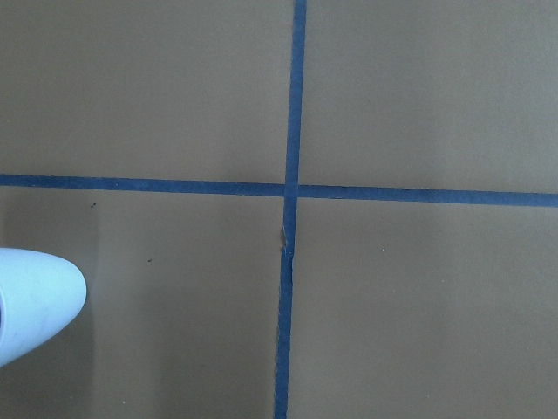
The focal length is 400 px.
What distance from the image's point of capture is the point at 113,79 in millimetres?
331

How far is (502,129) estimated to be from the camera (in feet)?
1.016

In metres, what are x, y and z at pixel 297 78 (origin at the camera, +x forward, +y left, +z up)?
(0.322, -0.014, 0.104)

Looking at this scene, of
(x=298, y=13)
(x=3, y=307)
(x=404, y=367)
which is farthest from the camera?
(x=298, y=13)

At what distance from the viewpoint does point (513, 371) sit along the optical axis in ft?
0.982

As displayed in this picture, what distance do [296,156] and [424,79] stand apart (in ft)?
0.383

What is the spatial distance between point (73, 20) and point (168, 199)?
17.2 centimetres

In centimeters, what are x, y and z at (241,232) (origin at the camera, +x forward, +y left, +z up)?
(31.8, 3.0, -1.9)

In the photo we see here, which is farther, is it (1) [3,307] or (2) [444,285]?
(2) [444,285]

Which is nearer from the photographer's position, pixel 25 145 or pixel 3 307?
pixel 3 307

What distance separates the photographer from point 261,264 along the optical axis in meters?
0.315

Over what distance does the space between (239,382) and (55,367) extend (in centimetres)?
14.8

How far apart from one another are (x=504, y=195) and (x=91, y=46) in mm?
351

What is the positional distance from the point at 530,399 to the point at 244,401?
21.4cm

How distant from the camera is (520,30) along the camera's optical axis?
12.32 inches

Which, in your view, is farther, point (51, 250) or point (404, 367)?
point (51, 250)

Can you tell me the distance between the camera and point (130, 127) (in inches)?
12.91

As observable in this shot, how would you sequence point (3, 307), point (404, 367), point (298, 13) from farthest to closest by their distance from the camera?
point (298, 13), point (404, 367), point (3, 307)

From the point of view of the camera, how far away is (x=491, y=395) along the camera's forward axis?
0.299m

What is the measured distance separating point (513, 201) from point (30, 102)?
1.296 ft

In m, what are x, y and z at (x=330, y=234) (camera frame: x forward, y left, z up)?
(0.313, -0.039, -0.020)

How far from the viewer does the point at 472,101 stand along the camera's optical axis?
0.312m

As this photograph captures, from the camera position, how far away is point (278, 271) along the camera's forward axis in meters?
0.314
